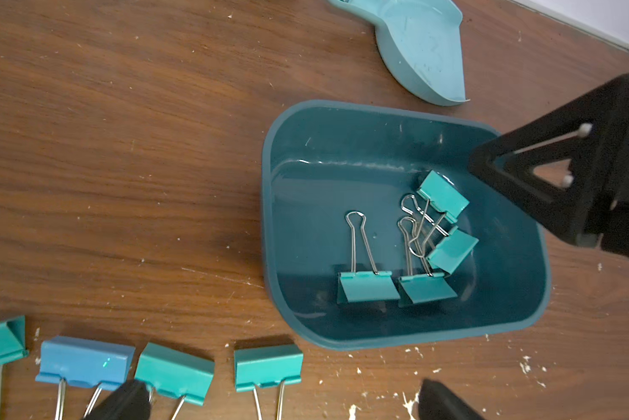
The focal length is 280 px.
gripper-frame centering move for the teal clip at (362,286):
right: 0.072 m and down: 0.074 m
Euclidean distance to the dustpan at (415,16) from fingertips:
0.416 m
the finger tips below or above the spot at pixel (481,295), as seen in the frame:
below
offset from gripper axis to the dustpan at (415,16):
right: 0.169 m and up: 0.137 m
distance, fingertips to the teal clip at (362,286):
0.170 m
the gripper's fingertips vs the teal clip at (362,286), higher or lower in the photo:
lower
